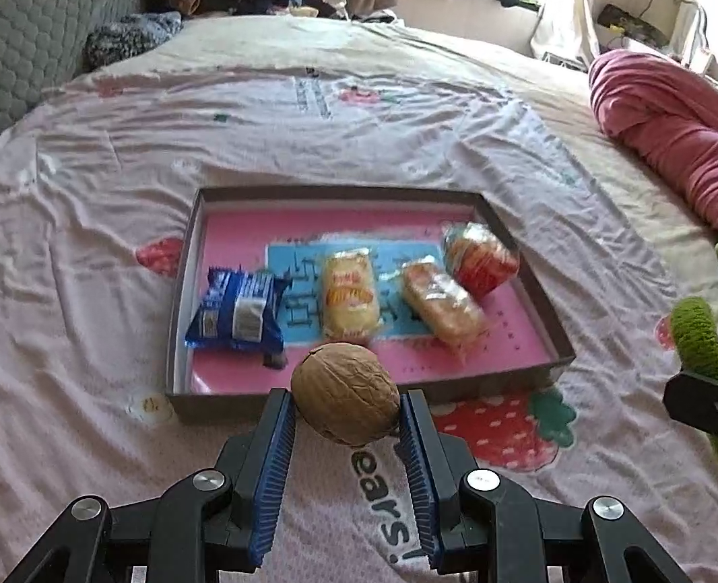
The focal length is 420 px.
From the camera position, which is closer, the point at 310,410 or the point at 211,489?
the point at 211,489

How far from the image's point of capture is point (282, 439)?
0.337 feet

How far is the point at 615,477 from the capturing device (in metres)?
0.253

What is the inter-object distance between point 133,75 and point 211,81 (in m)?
0.167

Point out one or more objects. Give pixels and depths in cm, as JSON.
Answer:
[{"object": "shallow box tray", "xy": [216, 200], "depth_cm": 39.8}, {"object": "blue pack", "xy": [236, 314], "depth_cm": 29.1}, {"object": "brown walnut", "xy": [345, 402], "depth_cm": 11.1}, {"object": "bread bar", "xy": [442, 301], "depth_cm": 32.6}, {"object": "red-wrapped bun", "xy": [482, 254], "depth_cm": 34.4}, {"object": "yellow cake", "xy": [351, 294], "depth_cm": 31.7}]

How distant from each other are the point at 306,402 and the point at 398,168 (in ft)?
1.427

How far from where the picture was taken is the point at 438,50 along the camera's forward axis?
3.736 feet

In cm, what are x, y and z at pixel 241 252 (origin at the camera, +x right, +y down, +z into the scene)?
(-10.8, -3.6, 37.2)

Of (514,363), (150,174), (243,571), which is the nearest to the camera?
(243,571)

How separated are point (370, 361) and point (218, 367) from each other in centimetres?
20.0

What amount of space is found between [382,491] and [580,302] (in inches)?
11.21

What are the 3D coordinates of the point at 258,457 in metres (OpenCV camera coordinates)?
(-0.023, 0.038, 0.088)

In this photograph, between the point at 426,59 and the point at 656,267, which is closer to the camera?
the point at 656,267

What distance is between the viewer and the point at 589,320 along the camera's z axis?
0.374 metres

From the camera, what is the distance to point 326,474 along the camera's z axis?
9.88 inches

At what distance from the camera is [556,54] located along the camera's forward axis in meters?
2.224

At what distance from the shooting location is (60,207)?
380 mm

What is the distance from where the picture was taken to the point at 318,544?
0.703 feet
